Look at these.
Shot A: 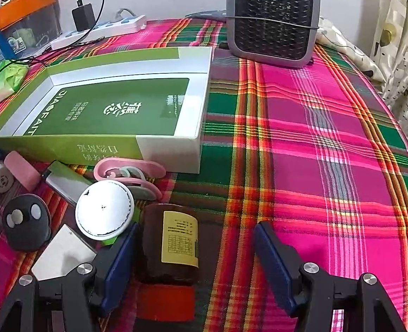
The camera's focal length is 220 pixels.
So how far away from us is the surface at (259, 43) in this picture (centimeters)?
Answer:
about 23.4 cm
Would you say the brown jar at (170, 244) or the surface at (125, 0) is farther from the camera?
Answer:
the surface at (125, 0)
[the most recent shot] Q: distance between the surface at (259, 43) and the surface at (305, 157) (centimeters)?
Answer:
about 16.5 cm
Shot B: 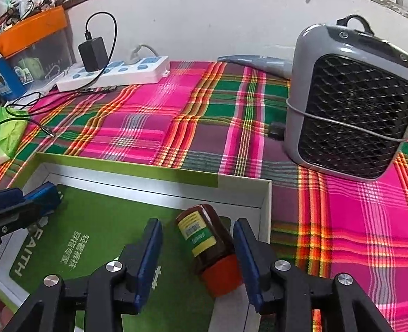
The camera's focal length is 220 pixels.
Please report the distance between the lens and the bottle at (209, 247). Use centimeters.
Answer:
about 11.9 cm
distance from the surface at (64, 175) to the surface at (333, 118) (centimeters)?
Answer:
about 26.3 cm
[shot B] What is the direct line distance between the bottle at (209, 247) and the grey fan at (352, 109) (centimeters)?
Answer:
about 14.1 cm
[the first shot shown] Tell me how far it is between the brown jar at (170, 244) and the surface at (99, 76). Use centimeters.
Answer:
about 24.6 cm
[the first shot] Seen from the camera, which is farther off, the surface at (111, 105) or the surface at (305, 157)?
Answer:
the surface at (111, 105)
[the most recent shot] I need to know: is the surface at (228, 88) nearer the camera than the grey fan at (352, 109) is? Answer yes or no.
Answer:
no
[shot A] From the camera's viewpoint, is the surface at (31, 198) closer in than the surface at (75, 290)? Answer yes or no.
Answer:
no
